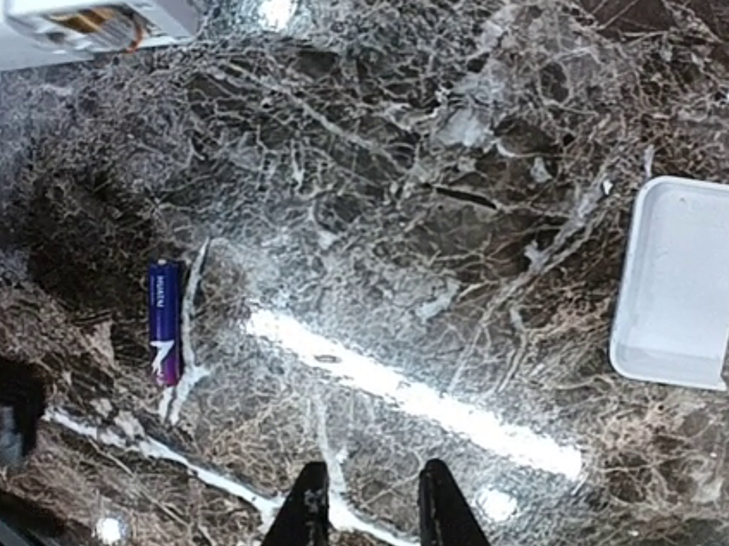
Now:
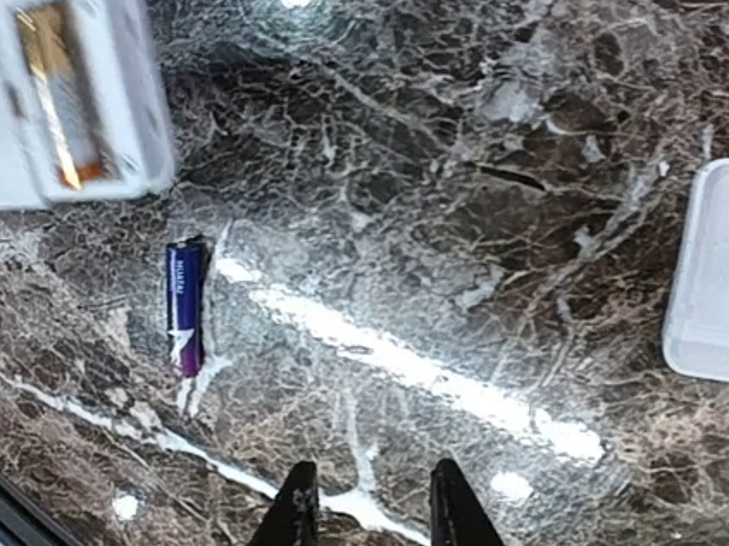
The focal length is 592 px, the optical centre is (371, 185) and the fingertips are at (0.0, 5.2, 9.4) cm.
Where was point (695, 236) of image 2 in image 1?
[636, 250]
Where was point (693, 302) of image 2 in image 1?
[638, 310]
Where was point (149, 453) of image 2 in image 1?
[132, 461]
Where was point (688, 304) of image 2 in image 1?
[633, 312]
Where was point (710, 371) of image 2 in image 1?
[657, 375]
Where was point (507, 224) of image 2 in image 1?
[462, 241]
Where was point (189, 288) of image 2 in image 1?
[169, 302]
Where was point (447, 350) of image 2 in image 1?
[408, 358]
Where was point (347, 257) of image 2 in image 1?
[315, 272]
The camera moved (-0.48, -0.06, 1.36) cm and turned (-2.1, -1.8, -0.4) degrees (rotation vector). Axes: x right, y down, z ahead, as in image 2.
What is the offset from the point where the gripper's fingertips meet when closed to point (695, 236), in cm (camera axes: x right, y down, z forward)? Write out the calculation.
Same point in image 1: (636, 250)
Lens distortion: too large to triangulate
Depth by eye: about 12.7 cm
Right of the camera: about 7.8 cm
Down from the camera: about 1.2 cm
Offset = (right, down, depth) - fingertips = (7.8, 1.2, 12.7) - (0.0, 5.2, 9.4) = (7.8, -4.0, 3.3) cm
If I closed now, would that point be between the fingertips? no
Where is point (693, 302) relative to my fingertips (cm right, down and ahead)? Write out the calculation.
Same point in image 1: (638, 310)
Lens distortion: too large to triangulate
Depth by eye: about 12.7 cm
Right of the camera: about 7.8 cm
Down from the camera: about 2.8 cm
Offset = (right, down, depth) - fingertips = (7.8, 2.8, 12.7) - (0.0, 5.2, 9.4) = (7.8, -2.4, 3.3) cm
If I closed now, would that point be between the fingertips? no
